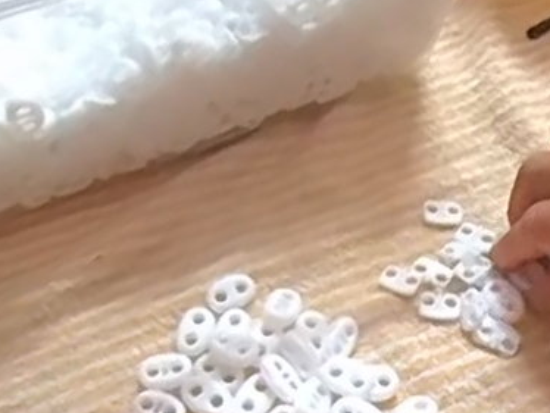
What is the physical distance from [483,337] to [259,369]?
0.321 feet

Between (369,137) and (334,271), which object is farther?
(369,137)

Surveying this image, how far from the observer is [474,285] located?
37.7cm

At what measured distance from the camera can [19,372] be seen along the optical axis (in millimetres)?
369

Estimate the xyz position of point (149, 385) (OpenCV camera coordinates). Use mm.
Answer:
(-53, 76, 358)

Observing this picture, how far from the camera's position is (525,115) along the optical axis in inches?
17.04

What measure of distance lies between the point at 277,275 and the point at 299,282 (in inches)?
0.42

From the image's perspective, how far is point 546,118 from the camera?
1.434ft

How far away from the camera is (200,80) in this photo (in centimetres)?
37.5

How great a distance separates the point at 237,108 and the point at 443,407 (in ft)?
0.547

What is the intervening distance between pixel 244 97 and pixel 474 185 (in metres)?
0.122

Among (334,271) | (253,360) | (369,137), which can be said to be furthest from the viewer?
(369,137)

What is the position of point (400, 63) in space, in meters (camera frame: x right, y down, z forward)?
(0.065, -0.074, 0.435)

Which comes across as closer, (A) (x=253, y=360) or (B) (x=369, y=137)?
(A) (x=253, y=360)

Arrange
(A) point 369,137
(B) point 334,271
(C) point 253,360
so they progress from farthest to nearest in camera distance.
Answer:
(A) point 369,137
(B) point 334,271
(C) point 253,360

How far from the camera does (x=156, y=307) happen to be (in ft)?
1.253

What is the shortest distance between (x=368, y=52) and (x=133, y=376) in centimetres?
18.9

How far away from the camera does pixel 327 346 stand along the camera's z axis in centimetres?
36.2

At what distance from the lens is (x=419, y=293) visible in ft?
1.249

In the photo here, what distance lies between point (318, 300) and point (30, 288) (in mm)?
130

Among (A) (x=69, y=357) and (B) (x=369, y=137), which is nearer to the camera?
(A) (x=69, y=357)

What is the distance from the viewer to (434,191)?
414mm

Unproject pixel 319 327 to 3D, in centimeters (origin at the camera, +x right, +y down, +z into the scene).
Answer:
(2.0, 5.3, 36.9)
